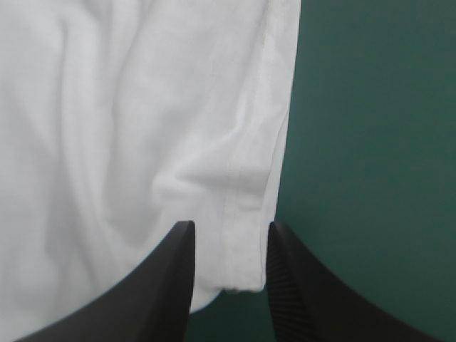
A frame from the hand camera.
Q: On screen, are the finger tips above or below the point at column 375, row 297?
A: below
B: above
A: B
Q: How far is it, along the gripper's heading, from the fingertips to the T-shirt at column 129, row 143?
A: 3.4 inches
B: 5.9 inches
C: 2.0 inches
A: A
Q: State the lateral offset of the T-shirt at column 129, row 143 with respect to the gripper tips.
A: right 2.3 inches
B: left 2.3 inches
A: B
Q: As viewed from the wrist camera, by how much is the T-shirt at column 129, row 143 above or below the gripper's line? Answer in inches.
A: Up 0.3 inches.
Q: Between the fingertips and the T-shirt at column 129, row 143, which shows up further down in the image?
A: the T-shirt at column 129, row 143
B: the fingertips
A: B
